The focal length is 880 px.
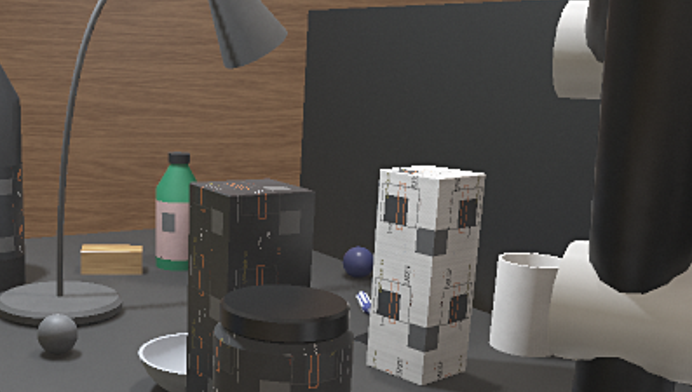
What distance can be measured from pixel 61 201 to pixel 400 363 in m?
0.42

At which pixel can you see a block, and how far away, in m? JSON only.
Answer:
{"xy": [112, 260], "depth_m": 1.148}

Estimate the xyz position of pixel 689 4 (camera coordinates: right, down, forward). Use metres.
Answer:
(0.172, -0.096, 0.486)

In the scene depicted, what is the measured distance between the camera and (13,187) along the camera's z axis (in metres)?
1.03

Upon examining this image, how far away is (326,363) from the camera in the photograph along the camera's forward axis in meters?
0.49

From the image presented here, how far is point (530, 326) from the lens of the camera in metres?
0.92

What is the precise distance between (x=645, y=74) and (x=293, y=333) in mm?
233

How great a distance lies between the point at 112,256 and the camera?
1.15 meters

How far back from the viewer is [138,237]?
1.39 m

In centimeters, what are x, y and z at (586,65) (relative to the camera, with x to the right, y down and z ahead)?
(18.0, -9.8, 71.5)

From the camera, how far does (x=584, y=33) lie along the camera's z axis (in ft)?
2.34

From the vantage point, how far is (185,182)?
3.884ft

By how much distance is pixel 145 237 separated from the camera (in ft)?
4.57
